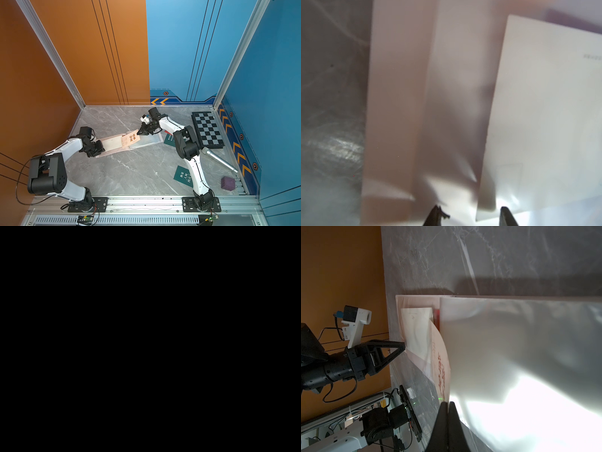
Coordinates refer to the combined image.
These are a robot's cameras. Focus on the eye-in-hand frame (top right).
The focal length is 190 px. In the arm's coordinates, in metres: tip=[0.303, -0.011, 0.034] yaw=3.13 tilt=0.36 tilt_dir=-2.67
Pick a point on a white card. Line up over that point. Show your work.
White card: at (572, 134)
Going straight down, the gripper lands at: (462, 193)
Error right in the image ≈ 0.064 m
Error up in the image ≈ 0.031 m
Image right, in the arm's axes = (cos(yaw), sin(yaw)) = (cos(3.13), sin(3.13)) = (-1.000, 0.012)
Image up, in the arm's axes = (-sin(yaw), cos(yaw)) = (-0.012, -1.000)
Move = error right × image right + error up × image up = 0.064 × (-1.000, 0.012) + 0.031 × (-0.012, -1.000) = (-0.064, -0.030) m
New position = tip + move = (0.303, -0.011) + (-0.064, -0.030) = (0.239, -0.041) m
Length of the move = √((-0.064)² + (-0.030)²) = 0.071 m
Lined up to begin with (within 0.02 m)? 0.071 ≥ 0.02, so no
